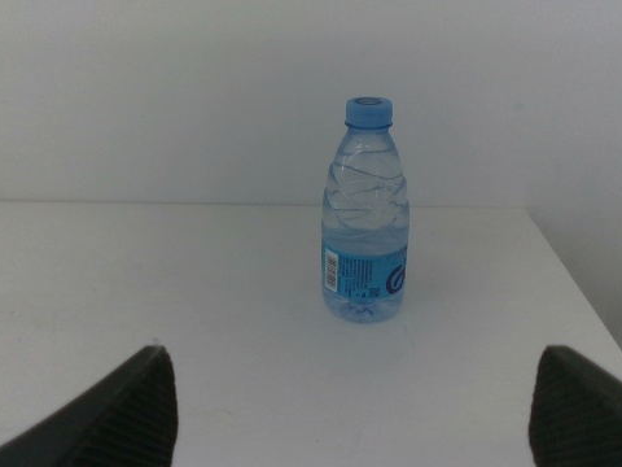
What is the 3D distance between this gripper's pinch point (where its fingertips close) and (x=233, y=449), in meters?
0.241

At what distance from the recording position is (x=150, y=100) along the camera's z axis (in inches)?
23.93

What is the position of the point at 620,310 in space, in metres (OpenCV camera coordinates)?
(0.374, 0.093, 0.705)

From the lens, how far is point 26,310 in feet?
1.475

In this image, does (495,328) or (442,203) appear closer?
(495,328)

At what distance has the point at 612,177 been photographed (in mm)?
626

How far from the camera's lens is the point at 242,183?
64.6 centimetres

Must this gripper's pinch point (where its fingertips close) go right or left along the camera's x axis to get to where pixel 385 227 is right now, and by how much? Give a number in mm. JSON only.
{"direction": "right", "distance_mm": 43}

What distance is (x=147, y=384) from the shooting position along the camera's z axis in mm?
101

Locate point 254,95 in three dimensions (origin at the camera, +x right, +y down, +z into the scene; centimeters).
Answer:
(-5.8, -14.1, 60.2)

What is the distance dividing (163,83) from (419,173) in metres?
0.282

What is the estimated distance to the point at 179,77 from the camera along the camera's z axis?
0.596 m

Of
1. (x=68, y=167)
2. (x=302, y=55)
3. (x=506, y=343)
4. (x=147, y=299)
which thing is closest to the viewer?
(x=506, y=343)

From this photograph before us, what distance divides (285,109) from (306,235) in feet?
0.442

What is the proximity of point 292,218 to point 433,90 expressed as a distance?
19.5 cm

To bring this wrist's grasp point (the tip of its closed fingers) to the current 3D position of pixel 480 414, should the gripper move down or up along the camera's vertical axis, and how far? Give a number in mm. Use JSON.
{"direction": "down", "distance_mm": 82}

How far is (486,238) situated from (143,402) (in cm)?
52.6

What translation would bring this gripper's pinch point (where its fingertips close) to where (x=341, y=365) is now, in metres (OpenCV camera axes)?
(0.012, 0.059, 0.286)

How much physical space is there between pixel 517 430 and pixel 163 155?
44.7 centimetres

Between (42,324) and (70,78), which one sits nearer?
(42,324)

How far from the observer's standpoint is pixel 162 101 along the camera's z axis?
1.993 ft

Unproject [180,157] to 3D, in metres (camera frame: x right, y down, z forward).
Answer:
(-0.140, -0.082, 0.635)

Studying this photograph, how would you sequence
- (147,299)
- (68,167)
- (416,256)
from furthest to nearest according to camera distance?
(68,167), (416,256), (147,299)

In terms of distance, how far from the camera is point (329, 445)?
0.341m

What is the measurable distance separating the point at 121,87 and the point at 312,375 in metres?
0.375

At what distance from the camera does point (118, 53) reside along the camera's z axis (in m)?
0.587
